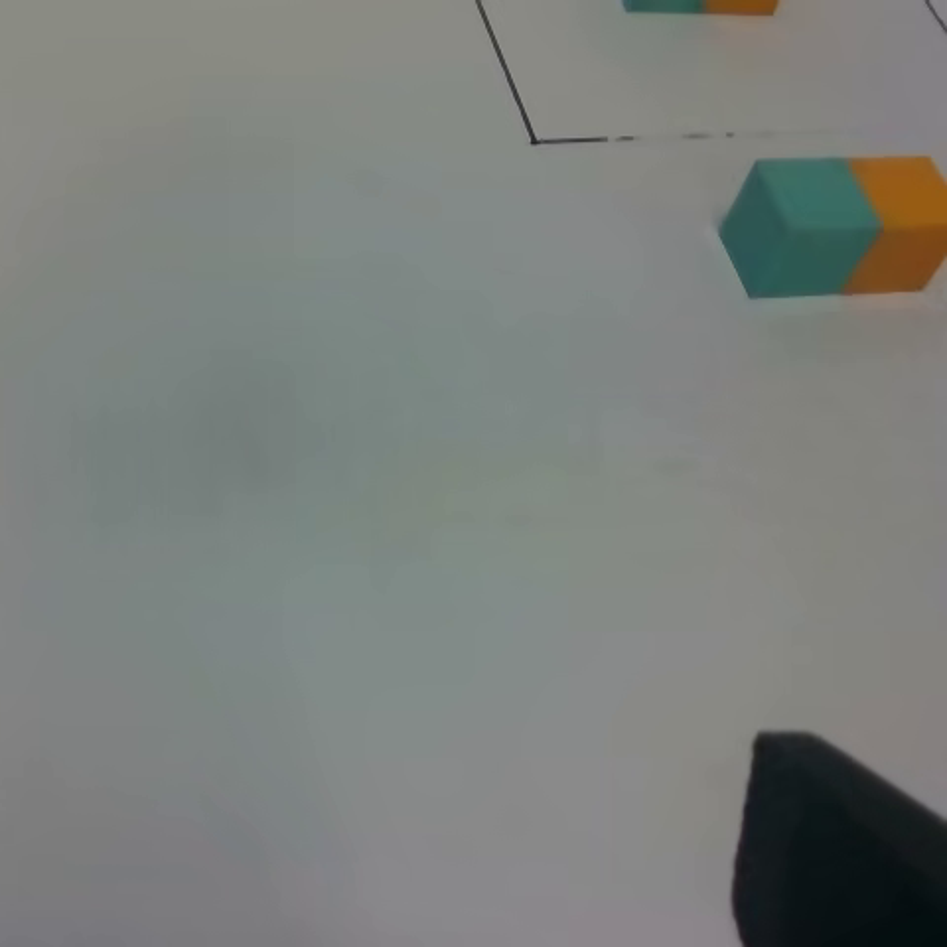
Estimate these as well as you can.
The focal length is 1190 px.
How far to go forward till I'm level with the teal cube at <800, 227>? Approx. 36.6cm
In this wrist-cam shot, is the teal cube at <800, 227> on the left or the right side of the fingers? Right
